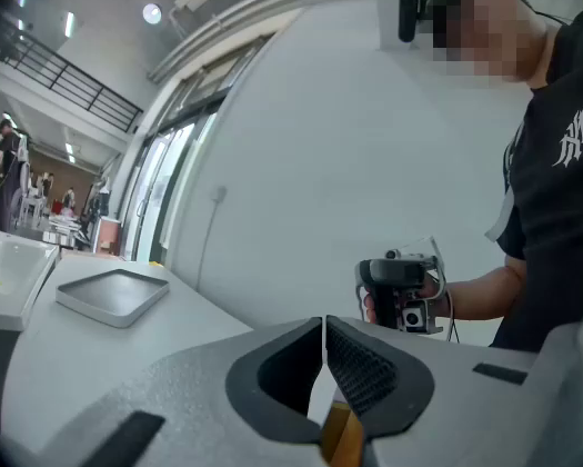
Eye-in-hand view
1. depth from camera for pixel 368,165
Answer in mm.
About 602 mm.
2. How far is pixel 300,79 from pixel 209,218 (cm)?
Estimated: 104.8 cm.
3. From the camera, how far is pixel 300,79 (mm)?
873 mm, roughly.
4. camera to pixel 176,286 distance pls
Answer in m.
That's 0.684 m.
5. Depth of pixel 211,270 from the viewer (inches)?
Approximately 33.5 in.
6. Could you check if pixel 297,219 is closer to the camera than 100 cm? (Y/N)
Y
